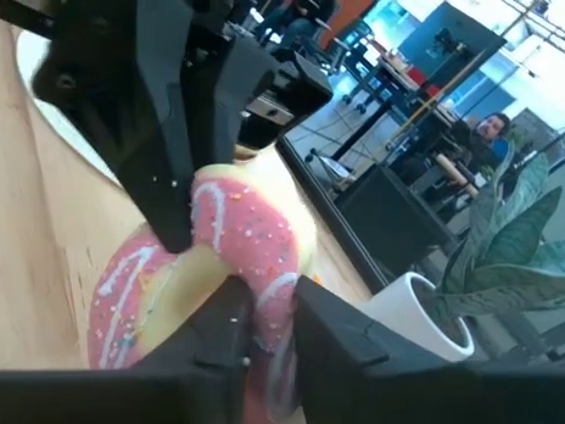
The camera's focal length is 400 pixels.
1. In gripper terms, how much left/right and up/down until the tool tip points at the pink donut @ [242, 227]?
0.8 centimetres left, 1.8 centimetres up
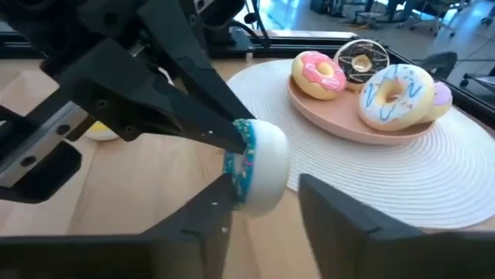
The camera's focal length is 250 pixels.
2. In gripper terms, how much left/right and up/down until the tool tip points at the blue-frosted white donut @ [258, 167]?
0.5 centimetres left, 0.8 centimetres up
